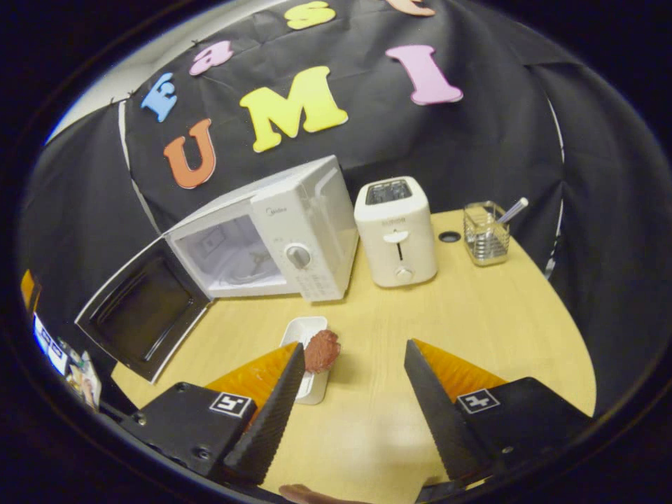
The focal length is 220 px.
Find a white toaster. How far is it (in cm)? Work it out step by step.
Position in the image: (390, 205)
Edges: (360, 239), (430, 225)
Size in the image = sqrt((430 - 360)**2 + (239 - 225)**2) = 71 px
Physical size ~ 12.1 cm
Depth = focal length * physical size / size in the image = 220 * 12.1 / 71 = 37.5 cm
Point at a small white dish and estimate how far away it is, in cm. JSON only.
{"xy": [303, 326], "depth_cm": 35.2}
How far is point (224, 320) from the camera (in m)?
0.472
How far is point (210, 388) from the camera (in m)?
0.076
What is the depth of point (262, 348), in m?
0.368
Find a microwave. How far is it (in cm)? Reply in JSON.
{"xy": [297, 232], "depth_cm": 33.8}
